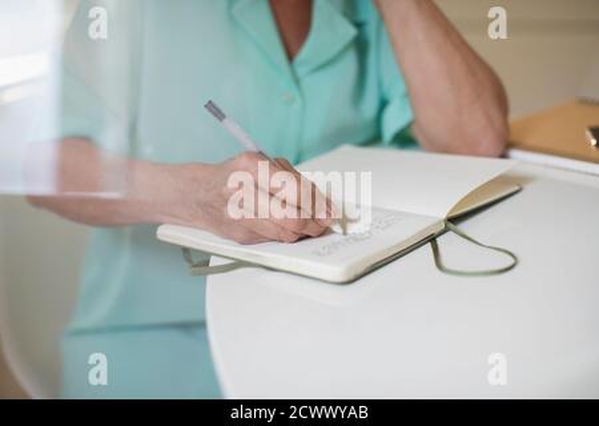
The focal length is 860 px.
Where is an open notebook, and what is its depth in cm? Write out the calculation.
Location: (392, 213)
Opposite edges: (163, 240), (511, 165)
Apparent span = sqrt((511 - 163)**2 + (240 - 165)**2) = 356 px
Actual span ~ 25.2 cm
Distance = focal length * actual span / apparent span = 860 * 25.2 / 356 = 60.9 cm
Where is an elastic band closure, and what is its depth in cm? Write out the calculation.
Location: (477, 242)
Opposite edges: (430, 245), (514, 266)
Apparent span = sqrt((514 - 430)**2 + (266 - 245)**2) = 87 px
Actual span ~ 5.9 cm
Distance = focal length * actual span / apparent span = 860 * 5.9 / 87 = 58.3 cm
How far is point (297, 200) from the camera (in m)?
0.563
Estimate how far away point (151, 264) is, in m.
0.723
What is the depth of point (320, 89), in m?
0.783
